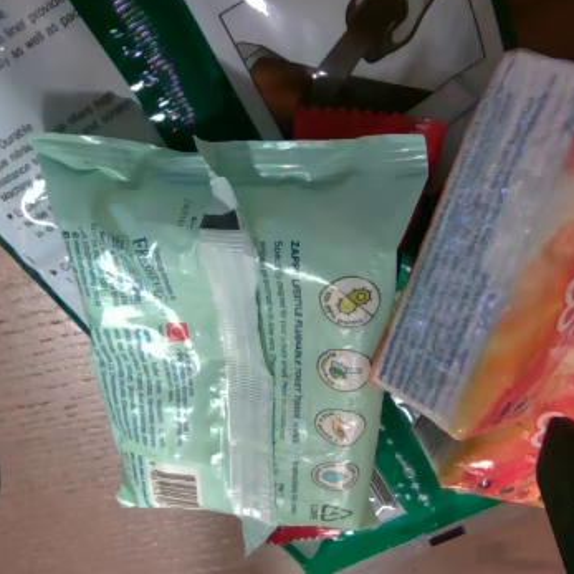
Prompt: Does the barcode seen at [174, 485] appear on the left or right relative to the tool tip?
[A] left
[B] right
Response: A

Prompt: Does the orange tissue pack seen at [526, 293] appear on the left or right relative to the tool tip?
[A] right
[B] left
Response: A

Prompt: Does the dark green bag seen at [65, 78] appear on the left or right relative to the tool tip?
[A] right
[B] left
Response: B

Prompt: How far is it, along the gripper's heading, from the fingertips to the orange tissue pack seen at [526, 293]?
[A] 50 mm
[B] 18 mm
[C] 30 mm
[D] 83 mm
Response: B

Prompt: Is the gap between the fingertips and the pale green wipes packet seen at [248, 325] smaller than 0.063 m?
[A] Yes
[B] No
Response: A

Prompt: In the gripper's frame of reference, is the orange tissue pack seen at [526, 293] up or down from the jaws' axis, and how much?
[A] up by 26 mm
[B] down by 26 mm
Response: A

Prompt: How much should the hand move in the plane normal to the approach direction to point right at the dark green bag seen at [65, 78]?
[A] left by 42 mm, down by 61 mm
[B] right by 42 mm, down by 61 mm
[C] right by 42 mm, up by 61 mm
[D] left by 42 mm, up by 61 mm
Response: D

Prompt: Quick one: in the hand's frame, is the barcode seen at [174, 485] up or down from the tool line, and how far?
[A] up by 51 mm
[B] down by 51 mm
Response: B

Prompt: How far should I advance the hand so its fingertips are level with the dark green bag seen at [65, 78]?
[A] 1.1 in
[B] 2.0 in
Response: B

